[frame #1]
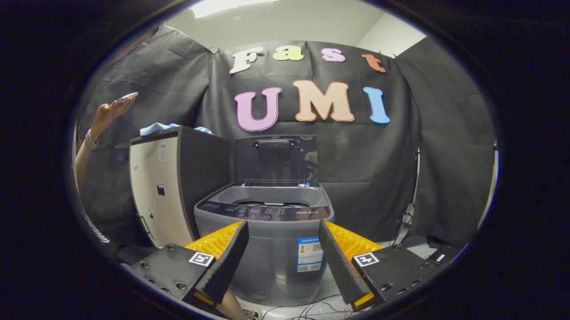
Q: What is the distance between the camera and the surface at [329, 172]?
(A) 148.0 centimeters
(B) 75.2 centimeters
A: (B) 75.2 centimeters
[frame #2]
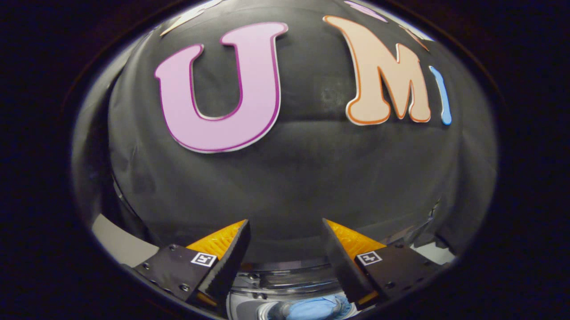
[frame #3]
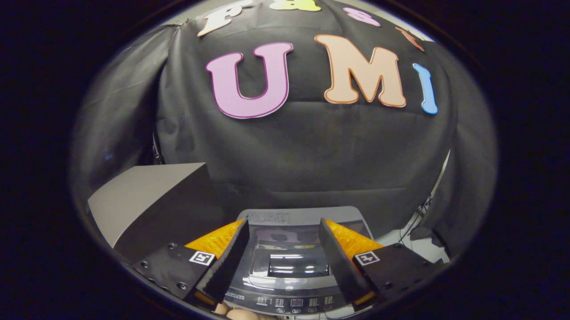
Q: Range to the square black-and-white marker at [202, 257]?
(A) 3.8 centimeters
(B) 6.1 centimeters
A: (B) 6.1 centimeters
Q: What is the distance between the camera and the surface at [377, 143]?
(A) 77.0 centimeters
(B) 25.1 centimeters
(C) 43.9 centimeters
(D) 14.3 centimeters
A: (C) 43.9 centimeters
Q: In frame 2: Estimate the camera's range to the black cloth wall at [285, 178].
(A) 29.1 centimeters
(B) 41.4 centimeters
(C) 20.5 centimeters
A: (A) 29.1 centimeters
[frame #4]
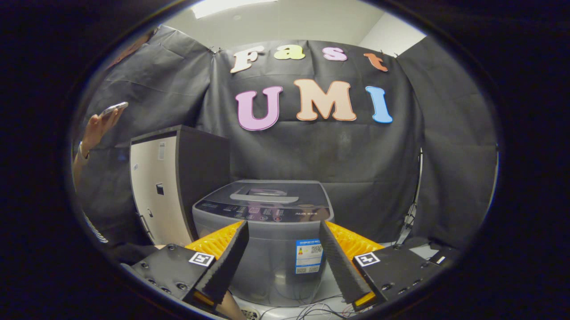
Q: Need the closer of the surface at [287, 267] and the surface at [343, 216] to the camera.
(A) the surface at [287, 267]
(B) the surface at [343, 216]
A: (A) the surface at [287, 267]
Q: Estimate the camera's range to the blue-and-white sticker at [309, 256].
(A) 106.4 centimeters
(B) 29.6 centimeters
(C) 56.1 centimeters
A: (B) 29.6 centimeters
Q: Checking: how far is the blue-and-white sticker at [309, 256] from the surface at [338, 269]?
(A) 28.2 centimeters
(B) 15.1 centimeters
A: (A) 28.2 centimeters
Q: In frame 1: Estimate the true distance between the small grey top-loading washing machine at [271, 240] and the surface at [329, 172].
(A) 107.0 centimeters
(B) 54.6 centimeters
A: (B) 54.6 centimeters
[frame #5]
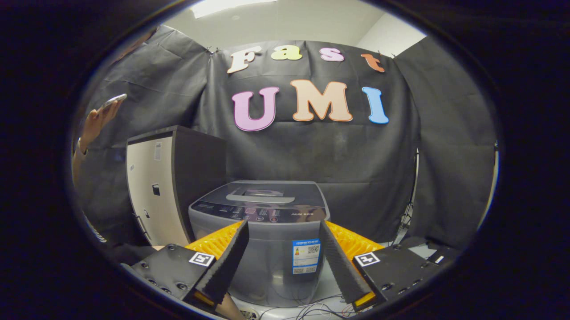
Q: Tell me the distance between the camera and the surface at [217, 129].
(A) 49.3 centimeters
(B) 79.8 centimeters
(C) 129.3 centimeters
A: (B) 79.8 centimeters
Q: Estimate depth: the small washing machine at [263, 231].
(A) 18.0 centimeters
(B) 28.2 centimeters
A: (B) 28.2 centimeters
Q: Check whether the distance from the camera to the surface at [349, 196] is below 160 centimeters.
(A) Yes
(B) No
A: (A) Yes
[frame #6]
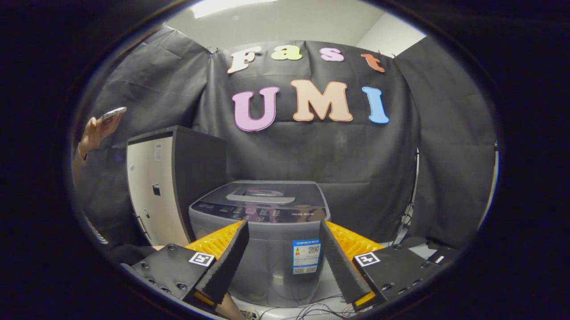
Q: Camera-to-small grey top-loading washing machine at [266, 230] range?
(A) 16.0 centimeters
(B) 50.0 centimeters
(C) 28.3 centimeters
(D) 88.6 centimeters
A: (C) 28.3 centimeters
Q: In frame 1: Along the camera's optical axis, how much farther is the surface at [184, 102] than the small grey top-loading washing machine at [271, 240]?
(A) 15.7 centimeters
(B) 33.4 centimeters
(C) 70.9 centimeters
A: (B) 33.4 centimeters
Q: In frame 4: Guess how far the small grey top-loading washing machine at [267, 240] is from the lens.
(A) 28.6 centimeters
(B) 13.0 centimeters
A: (A) 28.6 centimeters
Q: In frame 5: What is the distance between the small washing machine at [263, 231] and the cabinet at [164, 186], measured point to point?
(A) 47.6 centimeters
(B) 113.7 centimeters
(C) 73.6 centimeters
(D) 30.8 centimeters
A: (D) 30.8 centimeters
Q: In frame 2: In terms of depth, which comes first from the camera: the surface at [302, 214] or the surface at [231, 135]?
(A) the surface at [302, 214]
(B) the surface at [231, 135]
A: (B) the surface at [231, 135]
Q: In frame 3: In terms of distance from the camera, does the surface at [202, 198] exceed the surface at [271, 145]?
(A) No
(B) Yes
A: (A) No
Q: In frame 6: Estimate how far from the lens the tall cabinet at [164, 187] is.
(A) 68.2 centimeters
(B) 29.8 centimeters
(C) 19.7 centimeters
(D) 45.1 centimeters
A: (B) 29.8 centimeters
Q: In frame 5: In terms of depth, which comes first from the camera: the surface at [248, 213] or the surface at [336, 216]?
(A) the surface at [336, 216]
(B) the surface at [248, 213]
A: (B) the surface at [248, 213]
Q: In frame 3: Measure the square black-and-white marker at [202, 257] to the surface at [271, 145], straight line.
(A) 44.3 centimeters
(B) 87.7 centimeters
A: (A) 44.3 centimeters
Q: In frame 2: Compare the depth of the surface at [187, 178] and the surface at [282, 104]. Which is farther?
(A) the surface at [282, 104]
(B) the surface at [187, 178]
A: (B) the surface at [187, 178]
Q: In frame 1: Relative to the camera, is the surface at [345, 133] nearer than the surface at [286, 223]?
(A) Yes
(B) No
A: (B) No
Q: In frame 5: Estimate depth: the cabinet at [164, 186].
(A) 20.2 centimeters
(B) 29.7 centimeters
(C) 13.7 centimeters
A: (B) 29.7 centimeters
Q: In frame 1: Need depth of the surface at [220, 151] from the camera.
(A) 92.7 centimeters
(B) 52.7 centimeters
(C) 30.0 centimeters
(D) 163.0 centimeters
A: (B) 52.7 centimeters
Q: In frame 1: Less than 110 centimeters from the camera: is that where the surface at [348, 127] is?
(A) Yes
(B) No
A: (A) Yes
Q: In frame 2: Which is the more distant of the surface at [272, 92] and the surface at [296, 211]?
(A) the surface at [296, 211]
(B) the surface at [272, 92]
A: (A) the surface at [296, 211]
